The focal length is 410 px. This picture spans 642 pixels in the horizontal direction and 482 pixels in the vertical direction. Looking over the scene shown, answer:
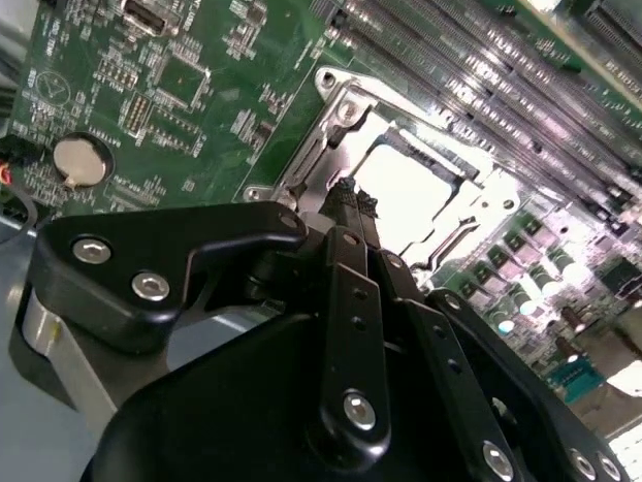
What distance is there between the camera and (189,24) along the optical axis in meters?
0.14

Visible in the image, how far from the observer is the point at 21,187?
0.17 metres

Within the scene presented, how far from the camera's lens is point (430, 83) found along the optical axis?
0.488 ft

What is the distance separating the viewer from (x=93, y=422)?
2.58 inches

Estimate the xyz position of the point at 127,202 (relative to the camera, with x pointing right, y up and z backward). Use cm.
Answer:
(-8.4, 1.7, -17.6)

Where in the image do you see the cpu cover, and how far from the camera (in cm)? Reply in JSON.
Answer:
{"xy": [350, 119], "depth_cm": 15.2}

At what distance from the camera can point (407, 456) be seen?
0.220 feet

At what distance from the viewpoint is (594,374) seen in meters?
0.22

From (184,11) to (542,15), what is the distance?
4.42 inches

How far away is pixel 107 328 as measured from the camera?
2.66 inches

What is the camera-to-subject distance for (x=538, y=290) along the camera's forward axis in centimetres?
19.8

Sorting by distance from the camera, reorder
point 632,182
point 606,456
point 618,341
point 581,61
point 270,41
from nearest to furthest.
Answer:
point 606,456 → point 581,61 → point 270,41 → point 632,182 → point 618,341

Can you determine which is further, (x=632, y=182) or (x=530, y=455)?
(x=632, y=182)

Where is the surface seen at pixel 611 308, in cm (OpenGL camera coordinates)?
(14.8, -3.4, -20.9)

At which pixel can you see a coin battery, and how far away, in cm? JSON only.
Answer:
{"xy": [77, 159], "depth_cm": 15.9}

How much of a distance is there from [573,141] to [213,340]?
177 mm

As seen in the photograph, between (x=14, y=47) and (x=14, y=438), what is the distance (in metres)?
0.24

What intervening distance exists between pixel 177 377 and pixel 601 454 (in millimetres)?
83

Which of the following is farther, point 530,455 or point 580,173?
point 580,173
